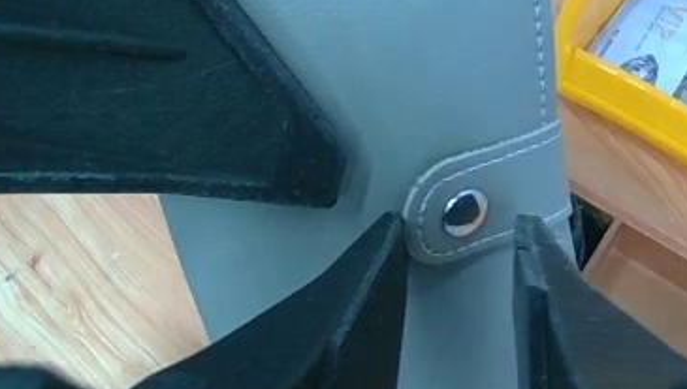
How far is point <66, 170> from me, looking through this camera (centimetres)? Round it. About 13 cm from the camera.
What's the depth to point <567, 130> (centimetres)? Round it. 46 cm from the camera.
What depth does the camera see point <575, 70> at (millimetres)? Approximately 429 mm.
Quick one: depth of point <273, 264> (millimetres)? It's 155 mm away.
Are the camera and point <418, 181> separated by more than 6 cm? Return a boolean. true
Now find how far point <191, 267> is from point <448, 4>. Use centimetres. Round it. 7 cm
